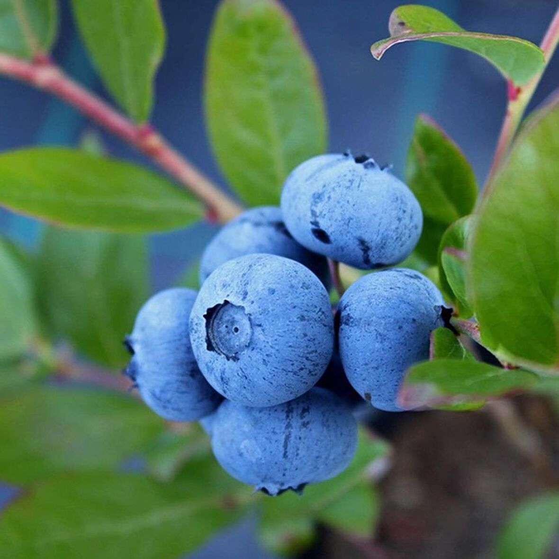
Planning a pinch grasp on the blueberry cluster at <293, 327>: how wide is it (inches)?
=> 1.4 inches
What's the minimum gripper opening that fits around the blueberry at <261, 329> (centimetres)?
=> 1.5 centimetres
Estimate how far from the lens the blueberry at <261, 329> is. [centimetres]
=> 10.9 centimetres
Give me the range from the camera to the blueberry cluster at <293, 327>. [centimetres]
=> 10.9 centimetres
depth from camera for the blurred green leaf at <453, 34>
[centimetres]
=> 11.1 centimetres
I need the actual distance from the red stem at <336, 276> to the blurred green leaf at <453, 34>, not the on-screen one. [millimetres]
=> 32 millimetres
